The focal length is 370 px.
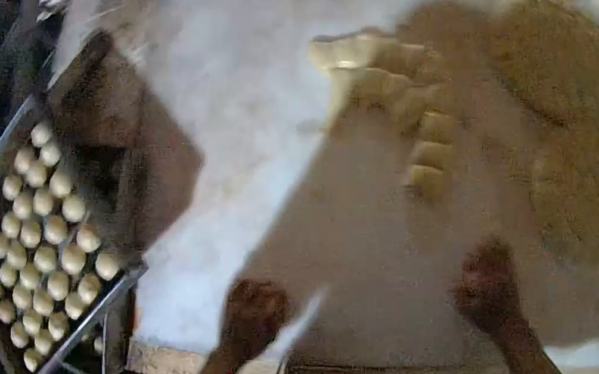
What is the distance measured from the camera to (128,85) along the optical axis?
63.5 cm

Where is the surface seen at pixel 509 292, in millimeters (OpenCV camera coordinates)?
(292, 141, 432)

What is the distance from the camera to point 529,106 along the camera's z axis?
0.478 meters

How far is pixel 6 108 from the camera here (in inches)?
22.74

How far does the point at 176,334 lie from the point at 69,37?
2.316 feet

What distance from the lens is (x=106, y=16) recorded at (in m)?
0.680

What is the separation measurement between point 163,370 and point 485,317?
53.5 cm

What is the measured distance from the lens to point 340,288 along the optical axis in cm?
52.1

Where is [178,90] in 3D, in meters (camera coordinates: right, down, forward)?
(-0.214, -0.173, 0.614)

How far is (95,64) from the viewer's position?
662 mm

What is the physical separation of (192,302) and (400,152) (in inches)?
15.51

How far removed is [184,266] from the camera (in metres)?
0.559

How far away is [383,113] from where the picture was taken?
0.533m

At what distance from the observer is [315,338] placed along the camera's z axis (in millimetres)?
522

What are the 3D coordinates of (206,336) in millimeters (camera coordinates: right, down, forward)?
(-146, 236, 533)

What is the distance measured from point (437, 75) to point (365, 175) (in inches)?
7.50
